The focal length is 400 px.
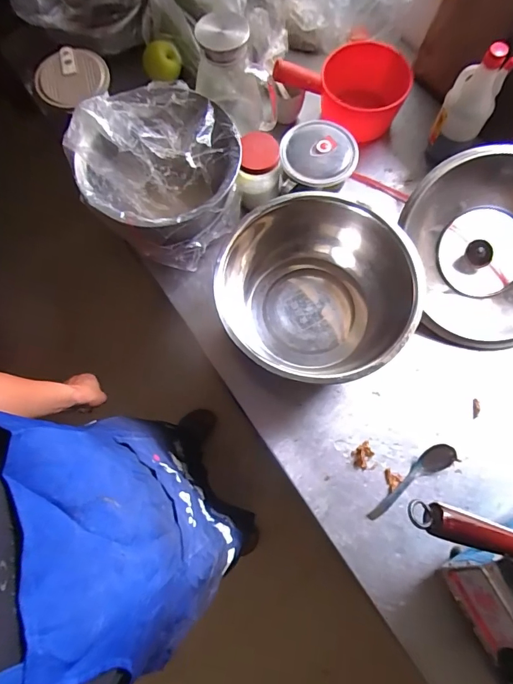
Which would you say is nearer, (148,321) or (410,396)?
(410,396)

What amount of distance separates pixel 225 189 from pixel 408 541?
0.660 meters

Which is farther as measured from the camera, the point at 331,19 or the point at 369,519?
the point at 331,19

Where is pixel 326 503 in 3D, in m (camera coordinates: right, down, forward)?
(0.117, 0.270, 0.673)

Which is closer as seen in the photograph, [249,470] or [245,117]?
[245,117]

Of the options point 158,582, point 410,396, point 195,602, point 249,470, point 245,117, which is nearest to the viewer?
point 158,582

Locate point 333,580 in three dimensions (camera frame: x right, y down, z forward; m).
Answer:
(0.286, 0.881, 1.486)

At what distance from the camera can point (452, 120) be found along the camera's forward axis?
781 mm

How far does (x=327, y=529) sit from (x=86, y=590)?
1.469 feet

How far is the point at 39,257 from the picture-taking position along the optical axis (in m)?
2.000

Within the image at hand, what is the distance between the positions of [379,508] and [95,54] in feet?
3.379

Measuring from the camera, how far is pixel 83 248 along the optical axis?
79.22 inches

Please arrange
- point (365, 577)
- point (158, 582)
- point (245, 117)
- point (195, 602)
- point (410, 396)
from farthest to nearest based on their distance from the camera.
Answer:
point (245, 117), point (410, 396), point (365, 577), point (195, 602), point (158, 582)

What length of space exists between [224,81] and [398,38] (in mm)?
433

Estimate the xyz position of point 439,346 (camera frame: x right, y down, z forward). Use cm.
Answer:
(33.9, 0.9, 74.5)

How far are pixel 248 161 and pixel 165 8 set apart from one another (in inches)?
16.14

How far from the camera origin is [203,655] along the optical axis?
4.570ft

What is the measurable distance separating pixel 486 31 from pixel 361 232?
1.551 feet

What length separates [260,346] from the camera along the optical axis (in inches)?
29.03

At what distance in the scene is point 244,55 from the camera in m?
0.682

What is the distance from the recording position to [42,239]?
1.989 metres

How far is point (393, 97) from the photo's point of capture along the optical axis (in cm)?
84.8

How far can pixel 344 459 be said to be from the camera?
689 millimetres
